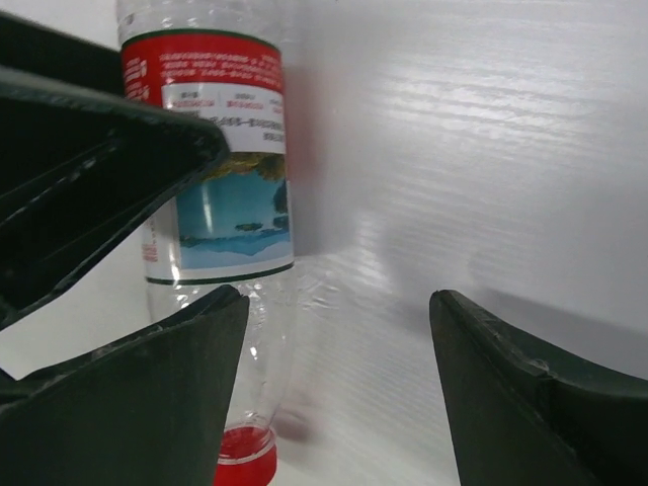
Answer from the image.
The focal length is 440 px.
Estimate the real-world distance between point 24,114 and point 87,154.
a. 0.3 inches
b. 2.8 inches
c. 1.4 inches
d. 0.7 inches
d.
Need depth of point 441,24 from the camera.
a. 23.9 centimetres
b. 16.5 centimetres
b.
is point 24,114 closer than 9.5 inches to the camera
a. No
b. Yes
b.
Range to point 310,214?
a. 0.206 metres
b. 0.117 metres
a.
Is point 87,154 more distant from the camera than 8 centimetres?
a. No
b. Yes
b.
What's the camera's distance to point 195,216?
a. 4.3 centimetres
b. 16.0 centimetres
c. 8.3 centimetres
b.
